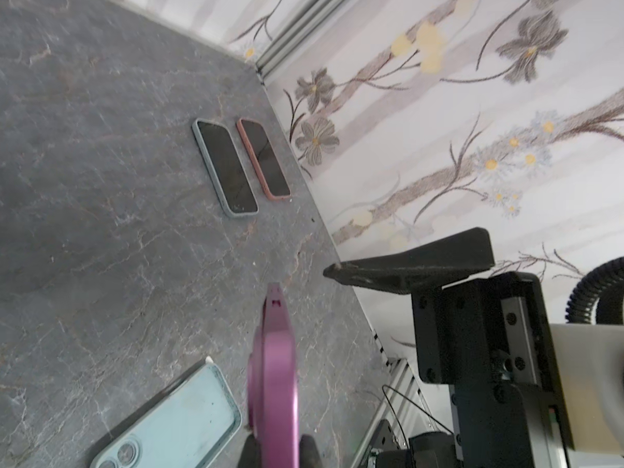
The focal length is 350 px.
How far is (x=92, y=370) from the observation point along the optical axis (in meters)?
0.272

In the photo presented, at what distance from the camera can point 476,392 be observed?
0.186 metres

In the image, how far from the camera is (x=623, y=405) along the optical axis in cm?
11.8

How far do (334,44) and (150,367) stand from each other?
0.731 meters

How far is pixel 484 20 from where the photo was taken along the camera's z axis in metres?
0.677

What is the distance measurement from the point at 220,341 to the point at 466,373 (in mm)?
280

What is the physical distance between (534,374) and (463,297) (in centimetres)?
4.8

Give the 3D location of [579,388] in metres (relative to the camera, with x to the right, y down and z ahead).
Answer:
(0.117, 0.064, 0.161)

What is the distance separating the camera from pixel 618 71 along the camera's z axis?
2.003ft

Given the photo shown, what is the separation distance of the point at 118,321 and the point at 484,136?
0.684m

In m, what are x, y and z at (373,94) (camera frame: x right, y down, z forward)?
(0.127, -0.277, 0.775)

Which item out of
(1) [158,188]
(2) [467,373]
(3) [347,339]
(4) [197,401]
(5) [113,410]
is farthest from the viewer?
(3) [347,339]

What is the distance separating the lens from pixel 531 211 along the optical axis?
2.242 ft

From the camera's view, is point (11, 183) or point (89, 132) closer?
point (11, 183)

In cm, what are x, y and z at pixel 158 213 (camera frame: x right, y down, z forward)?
(-18.2, -2.3, 39.6)

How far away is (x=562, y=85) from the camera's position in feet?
2.105

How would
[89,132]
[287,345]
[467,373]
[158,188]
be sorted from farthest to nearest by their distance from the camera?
[158,188]
[89,132]
[467,373]
[287,345]

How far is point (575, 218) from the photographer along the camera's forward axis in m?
0.657

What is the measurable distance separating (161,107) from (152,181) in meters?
0.127

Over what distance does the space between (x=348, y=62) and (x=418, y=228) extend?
0.372 m

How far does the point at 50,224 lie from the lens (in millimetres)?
290

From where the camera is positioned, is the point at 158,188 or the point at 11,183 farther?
the point at 158,188
